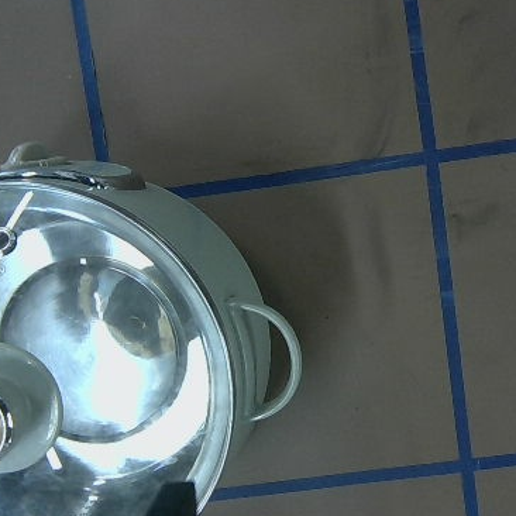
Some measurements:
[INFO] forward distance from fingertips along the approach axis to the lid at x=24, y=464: 168 millimetres
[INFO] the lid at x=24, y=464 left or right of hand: Left
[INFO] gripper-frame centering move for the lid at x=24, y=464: 175 millimetres to the left; 67 millimetres down
